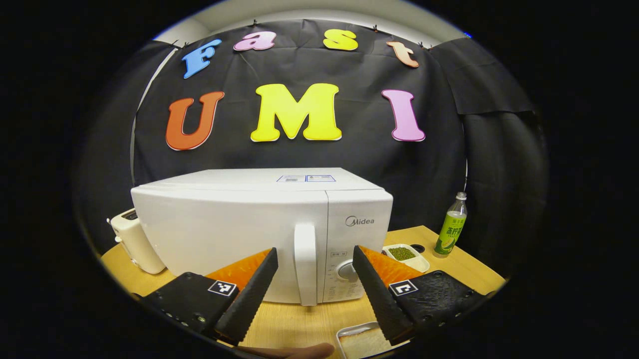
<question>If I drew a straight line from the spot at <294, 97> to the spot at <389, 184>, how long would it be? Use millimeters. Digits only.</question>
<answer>534</answer>
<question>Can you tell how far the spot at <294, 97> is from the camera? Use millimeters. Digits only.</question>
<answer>537</answer>
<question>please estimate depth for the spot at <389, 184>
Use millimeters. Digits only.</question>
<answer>573</answer>
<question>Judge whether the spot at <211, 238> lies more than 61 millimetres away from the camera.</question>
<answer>Yes.</answer>
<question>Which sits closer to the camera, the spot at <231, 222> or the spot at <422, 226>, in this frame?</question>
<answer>spot at <231, 222></answer>
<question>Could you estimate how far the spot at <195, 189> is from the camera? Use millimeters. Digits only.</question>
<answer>158</answer>
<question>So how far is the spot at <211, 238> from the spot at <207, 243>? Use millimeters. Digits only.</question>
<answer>14</answer>
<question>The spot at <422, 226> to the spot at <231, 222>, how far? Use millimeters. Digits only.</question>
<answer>644</answer>
